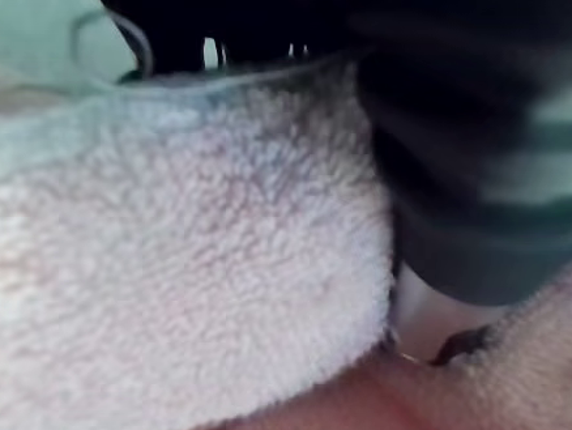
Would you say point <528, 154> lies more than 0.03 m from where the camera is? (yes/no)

Yes.

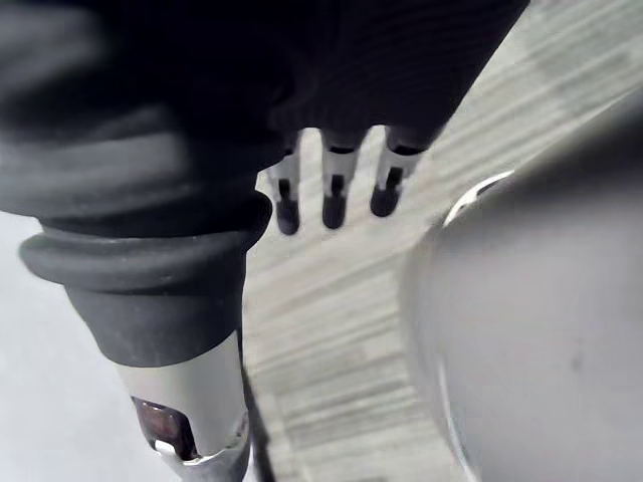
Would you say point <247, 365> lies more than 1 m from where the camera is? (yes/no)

No.

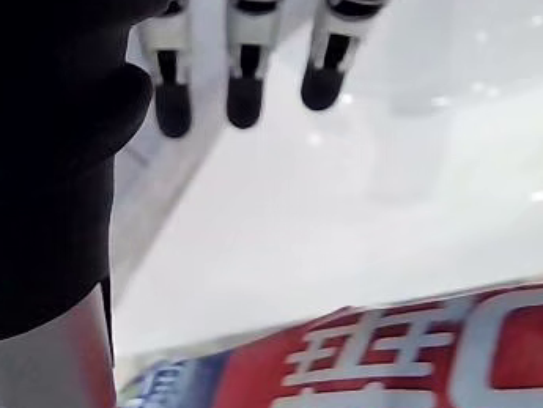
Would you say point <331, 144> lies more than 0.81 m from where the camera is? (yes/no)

No.

